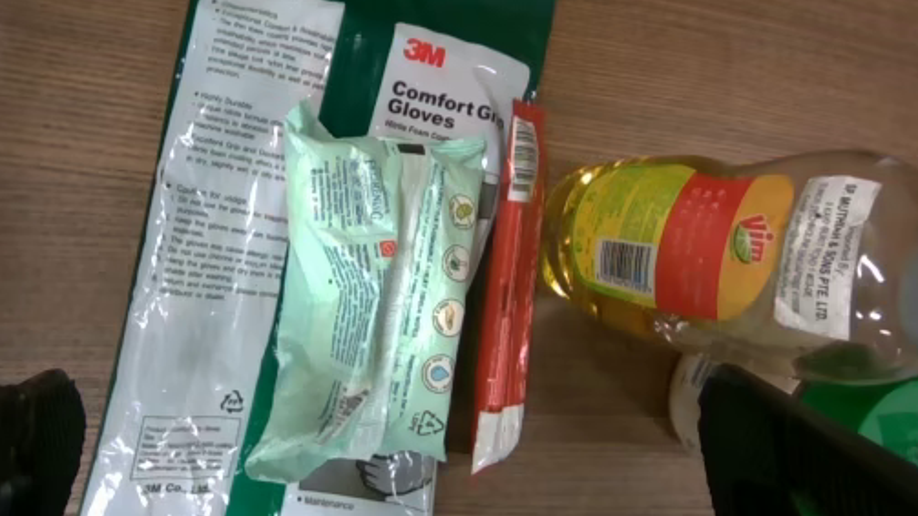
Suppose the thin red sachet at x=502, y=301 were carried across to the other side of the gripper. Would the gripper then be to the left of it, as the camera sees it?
No
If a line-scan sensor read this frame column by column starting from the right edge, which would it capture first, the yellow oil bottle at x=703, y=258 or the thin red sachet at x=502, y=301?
The yellow oil bottle
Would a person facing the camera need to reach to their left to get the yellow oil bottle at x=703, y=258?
Yes
